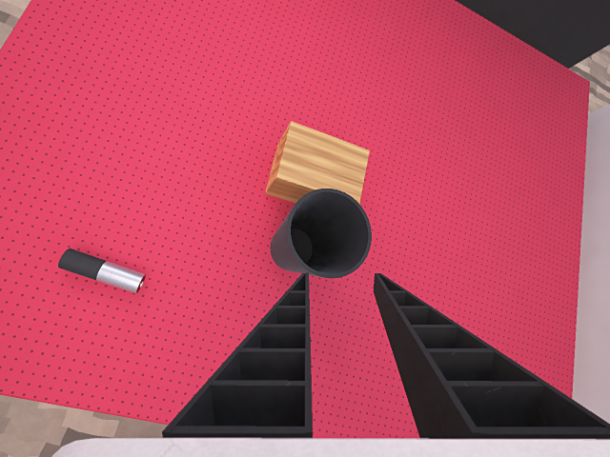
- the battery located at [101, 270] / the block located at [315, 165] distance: 211 mm.
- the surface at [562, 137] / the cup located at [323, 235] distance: 457 mm.
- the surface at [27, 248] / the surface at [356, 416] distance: 349 mm.
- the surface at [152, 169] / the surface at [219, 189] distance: 67 mm.
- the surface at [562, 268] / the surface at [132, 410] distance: 559 mm.
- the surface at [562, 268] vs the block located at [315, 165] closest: The block located at [315, 165].
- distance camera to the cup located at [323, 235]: 331 mm.
